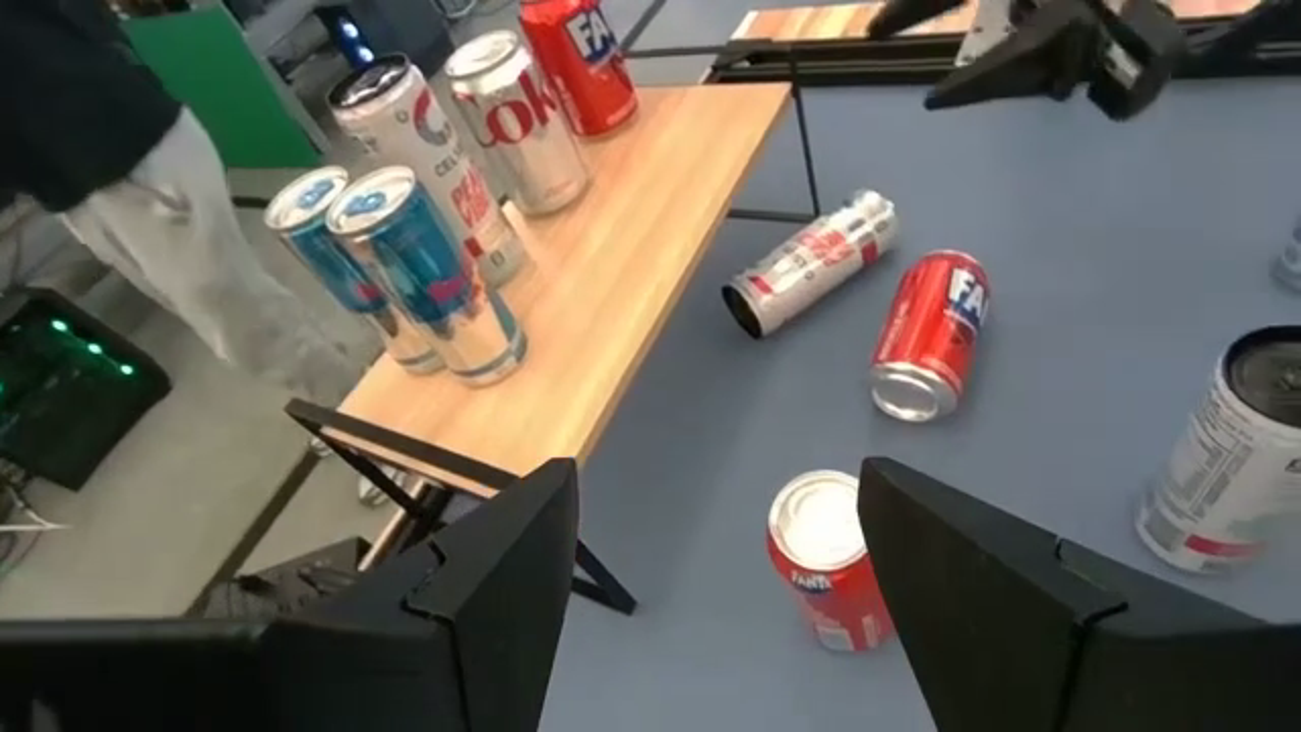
[request] To keep the red can seen at (942, 297) from colliding with the blue can seen at (387, 222), which sideways direction in the image should it not be moved, left or right?
[reply] left
[request] If the arm must stay on the far side of the blue can seen at (387, 222) from the red can seen at (942, 297), which side of the blue can seen at (387, 222) should it be on, left or right?
[reply] left
[request] If you set aside whichever of the red can seen at (942, 297) and the blue can seen at (387, 222) is farther from the camera, is the red can seen at (942, 297) what remains?
[reply] no
